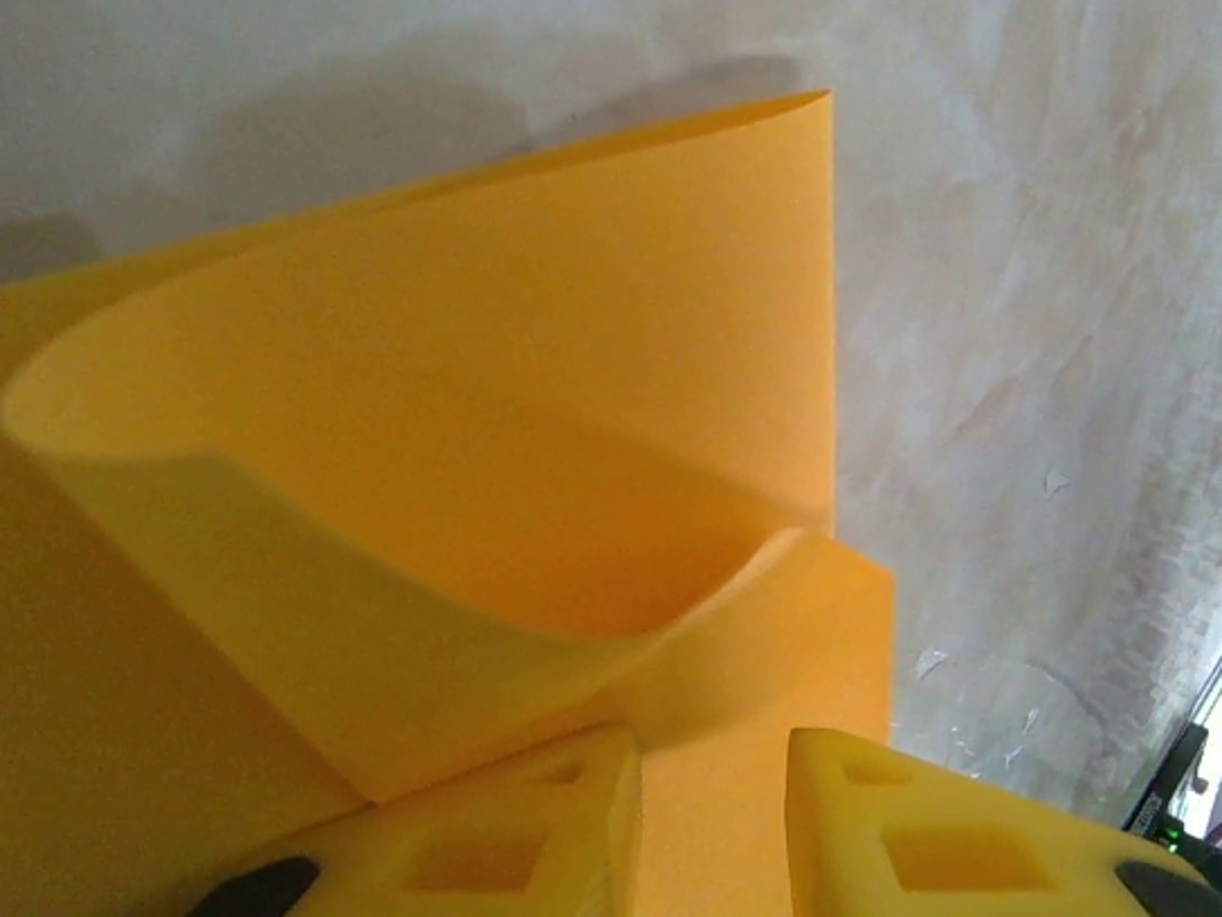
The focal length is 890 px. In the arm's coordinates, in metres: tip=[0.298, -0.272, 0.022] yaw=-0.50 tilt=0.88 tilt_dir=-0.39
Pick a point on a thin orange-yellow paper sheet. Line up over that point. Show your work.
Thin orange-yellow paper sheet: pixel (407, 486)
Going straight down, the gripper lands at: (679, 752)
Offset right in the image ≈ -0.026 m
Offset up in the image ≈ 0.039 m
Image right, in the arm's axes = (cos(yaw), sin(yaw)) = (cos(-0.50), sin(-0.50)) = (0.878, -0.479)
Image up, in the arm's axes = (-sin(yaw), cos(yaw)) = (0.479, 0.878)
Move = offset right · image right + offset up · image up = -0.026 · (0.878, -0.479) + 0.039 · (0.479, 0.878) = (-0.004, 0.047) m
New position = tip + move = (0.298, -0.272) + (-0.004, 0.047) = (0.294, -0.225) m
Distance to move = √((-0.004)² + 0.047²) = 0.047 m
Lined up already (within 0.02 m)? 0.047 ≥ 0.02, so no
